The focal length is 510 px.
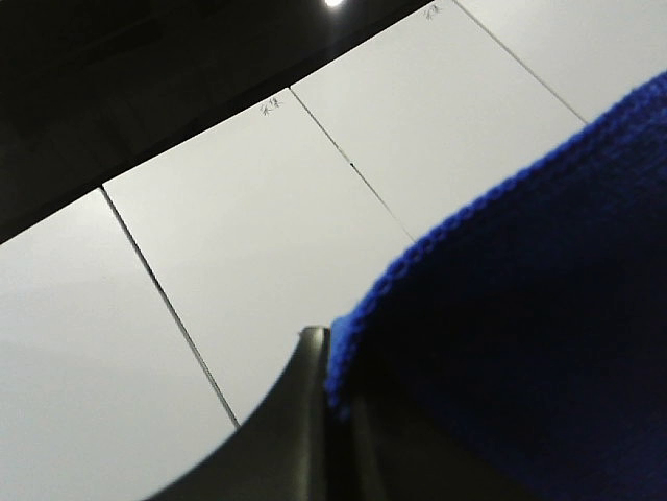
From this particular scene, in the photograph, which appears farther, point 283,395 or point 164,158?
point 164,158

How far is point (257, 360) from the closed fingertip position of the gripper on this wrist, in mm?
680

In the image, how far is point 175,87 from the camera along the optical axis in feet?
8.47

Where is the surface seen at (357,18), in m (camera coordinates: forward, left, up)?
(2.784, -0.143, 1.126)

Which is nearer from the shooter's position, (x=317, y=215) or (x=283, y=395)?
(x=283, y=395)

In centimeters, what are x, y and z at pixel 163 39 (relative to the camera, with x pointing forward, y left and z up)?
(264.3, 85.9, 96.0)

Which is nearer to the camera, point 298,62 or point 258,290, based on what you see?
point 258,290

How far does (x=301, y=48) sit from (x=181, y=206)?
2070 mm

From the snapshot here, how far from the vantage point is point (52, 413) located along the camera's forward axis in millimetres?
728

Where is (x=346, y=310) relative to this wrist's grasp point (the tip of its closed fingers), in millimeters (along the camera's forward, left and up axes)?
(686, -24, -98)

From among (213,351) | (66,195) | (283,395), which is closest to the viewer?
(283,395)

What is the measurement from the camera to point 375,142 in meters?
0.92

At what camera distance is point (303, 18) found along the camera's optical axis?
2758 millimetres

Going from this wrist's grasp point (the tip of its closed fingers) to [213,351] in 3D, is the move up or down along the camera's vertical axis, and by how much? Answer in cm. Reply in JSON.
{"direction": "down", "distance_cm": 15.3}

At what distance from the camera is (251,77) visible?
2.64m

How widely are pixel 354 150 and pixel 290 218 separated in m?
0.17

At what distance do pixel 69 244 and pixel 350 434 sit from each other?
33.41 inches

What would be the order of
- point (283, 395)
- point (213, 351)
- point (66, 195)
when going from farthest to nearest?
point (66, 195), point (213, 351), point (283, 395)

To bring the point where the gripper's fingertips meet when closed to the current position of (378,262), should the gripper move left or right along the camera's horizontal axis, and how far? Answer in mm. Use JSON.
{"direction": "right", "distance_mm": 77}

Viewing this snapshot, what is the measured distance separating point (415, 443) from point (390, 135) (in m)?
0.88

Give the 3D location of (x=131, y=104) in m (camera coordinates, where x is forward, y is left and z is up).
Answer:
(2.531, 0.976, 0.600)

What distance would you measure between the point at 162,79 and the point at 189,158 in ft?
6.25

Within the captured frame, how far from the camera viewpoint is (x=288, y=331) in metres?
0.79

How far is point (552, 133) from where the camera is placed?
922 mm

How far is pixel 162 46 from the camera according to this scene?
2633 millimetres

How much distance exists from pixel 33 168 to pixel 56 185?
13.6 centimetres

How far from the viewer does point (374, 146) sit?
91.2 cm
